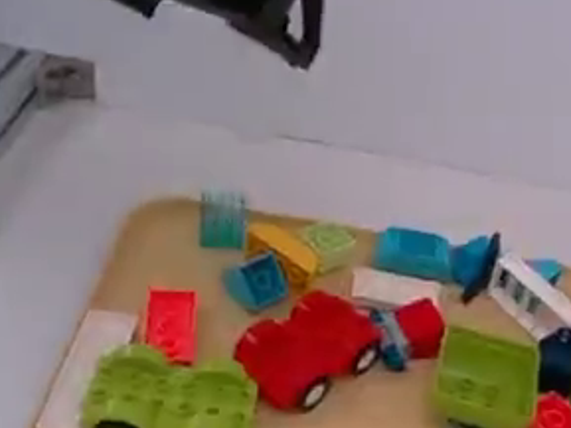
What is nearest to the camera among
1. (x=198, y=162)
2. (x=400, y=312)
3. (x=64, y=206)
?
(x=400, y=312)

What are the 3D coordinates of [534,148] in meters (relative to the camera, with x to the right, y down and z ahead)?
(0.236, -0.063, 0.719)

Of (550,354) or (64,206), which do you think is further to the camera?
(64,206)

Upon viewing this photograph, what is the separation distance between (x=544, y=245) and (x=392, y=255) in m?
0.16

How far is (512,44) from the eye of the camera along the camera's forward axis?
2.178 feet

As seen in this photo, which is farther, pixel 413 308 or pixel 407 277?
pixel 407 277

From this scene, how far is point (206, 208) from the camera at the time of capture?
1.987ft

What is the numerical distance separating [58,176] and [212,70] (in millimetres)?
167

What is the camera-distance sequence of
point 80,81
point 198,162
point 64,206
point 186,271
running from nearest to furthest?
point 186,271, point 64,206, point 198,162, point 80,81

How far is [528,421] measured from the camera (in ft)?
1.46

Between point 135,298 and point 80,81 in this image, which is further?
point 80,81

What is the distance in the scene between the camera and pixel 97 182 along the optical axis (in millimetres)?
661

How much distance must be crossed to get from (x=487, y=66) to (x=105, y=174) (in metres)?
0.34

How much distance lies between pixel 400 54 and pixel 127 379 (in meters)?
0.38

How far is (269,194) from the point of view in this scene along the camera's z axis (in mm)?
675

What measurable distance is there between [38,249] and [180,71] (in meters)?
0.23

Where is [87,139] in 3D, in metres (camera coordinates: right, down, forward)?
(-0.168, -0.063, 0.709)

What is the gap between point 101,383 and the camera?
18.06 inches

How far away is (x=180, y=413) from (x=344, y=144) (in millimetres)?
368

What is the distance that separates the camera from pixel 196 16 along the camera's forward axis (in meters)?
0.70

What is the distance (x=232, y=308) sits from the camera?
557 mm

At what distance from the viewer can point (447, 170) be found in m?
0.74

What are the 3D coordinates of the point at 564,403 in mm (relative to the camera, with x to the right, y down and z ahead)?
(182, 124, 482)
